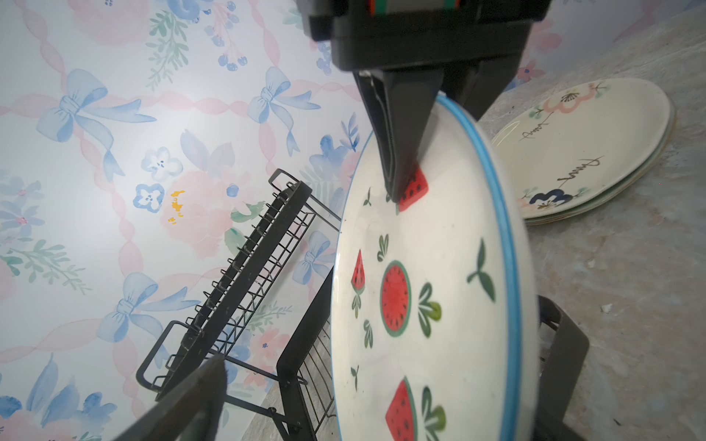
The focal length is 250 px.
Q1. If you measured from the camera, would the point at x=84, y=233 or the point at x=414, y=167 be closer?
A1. The point at x=414, y=167.

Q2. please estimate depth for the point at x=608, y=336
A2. 8.0 inches.

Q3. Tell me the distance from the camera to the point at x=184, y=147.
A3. 22.3 inches.

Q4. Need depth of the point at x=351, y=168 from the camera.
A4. 28.4 inches.

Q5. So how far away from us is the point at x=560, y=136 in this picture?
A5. 12.8 inches.

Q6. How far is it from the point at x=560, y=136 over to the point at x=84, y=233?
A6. 33.4 inches.

